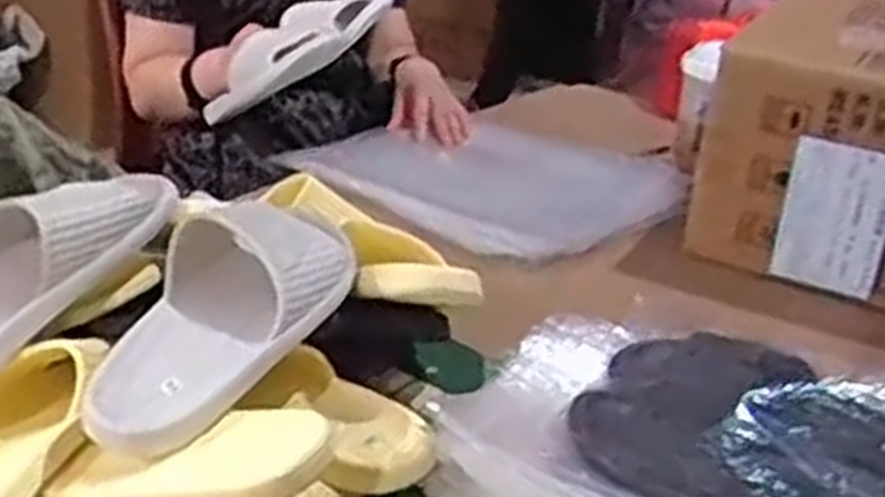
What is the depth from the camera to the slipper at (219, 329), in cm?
81.8
